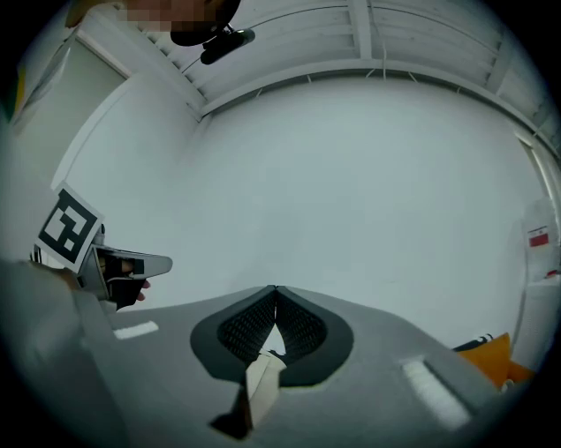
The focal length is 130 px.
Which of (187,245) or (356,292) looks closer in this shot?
(356,292)

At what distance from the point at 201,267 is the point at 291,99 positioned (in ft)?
4.879

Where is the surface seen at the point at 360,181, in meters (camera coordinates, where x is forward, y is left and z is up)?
(0.567, -0.380, 0.204)

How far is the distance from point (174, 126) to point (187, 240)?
4.139ft

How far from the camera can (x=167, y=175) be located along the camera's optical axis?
1012 mm

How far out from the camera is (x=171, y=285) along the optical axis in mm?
768

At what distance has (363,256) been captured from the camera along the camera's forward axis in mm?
486

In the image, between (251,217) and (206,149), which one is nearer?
(251,217)

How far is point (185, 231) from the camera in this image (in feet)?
2.837

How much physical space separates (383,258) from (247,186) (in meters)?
0.793

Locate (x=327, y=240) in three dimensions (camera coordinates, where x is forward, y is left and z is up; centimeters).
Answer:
(55.5, -20.2, -7.1)

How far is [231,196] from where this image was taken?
0.811 m

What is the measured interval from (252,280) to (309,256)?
300 millimetres

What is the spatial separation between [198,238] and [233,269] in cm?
36.1

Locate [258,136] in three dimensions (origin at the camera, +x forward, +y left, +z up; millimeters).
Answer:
(892, 166, 665)

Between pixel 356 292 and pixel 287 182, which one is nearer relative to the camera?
pixel 356 292

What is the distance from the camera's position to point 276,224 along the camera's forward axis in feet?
2.153

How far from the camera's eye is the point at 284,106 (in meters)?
0.902

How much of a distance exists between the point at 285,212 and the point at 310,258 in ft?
0.819

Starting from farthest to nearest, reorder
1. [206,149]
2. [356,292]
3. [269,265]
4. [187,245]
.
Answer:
[206,149]
[187,245]
[269,265]
[356,292]

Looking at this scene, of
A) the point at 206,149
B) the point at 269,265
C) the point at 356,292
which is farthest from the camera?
the point at 206,149

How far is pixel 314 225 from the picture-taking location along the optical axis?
1.942ft

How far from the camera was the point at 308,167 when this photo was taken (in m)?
0.680
